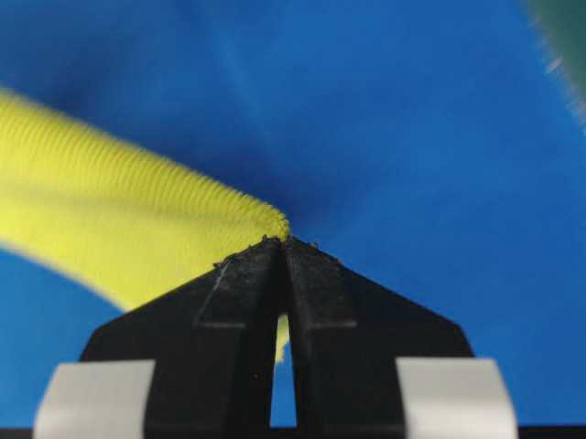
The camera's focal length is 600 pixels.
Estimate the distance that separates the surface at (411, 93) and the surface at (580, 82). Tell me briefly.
Approximately 9.8 cm.

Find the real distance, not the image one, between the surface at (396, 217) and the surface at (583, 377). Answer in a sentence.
My estimate is 12.6 cm.

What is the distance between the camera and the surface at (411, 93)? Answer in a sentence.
The camera is 35.1 cm from the surface at (411, 93).

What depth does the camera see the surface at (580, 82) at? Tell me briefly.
About 34.8 cm.

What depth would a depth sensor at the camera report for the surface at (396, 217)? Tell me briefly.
Depth: 33.2 cm.

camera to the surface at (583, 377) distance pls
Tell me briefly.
Close to 30.5 cm.

